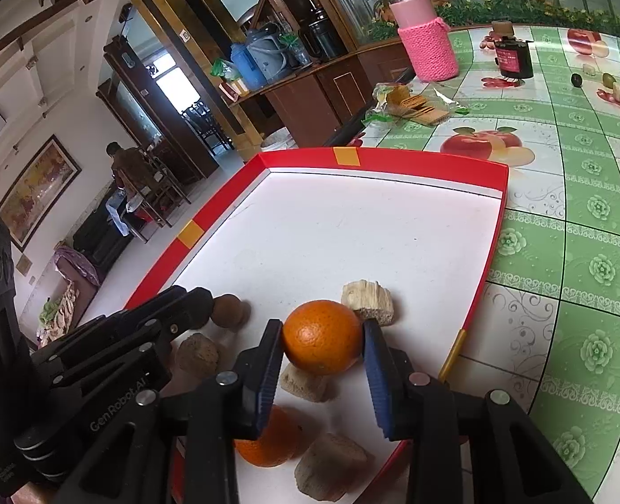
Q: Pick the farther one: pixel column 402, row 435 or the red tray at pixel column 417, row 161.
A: red tray at pixel column 417, row 161
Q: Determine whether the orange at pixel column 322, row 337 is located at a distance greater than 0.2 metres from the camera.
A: No
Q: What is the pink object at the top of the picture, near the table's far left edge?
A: A container with a pink knitted cover
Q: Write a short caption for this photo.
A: A black robotic gripper holds an orange over a red-rimmed white tray on a table with a green and white patterned cover.
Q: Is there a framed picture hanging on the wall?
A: Yes, on the left.
